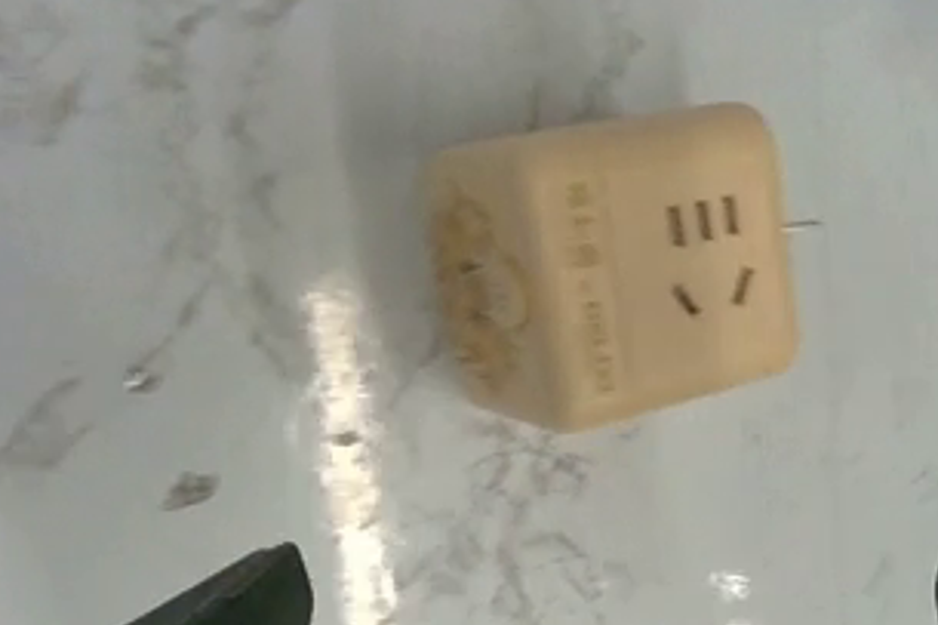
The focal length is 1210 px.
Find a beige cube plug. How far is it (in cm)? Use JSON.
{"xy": [610, 254], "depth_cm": 22.4}
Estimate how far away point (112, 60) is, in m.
0.23
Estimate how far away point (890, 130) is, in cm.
32.7
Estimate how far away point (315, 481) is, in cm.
26.0
